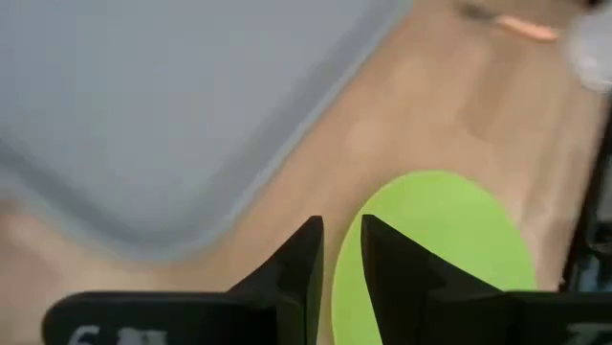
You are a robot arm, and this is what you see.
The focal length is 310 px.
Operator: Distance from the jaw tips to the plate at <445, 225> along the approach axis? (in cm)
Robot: 19.3 centimetres in the pointing direction.
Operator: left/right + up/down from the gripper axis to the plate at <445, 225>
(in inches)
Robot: You'd move 5.2 inches to the right and 4.2 inches down.
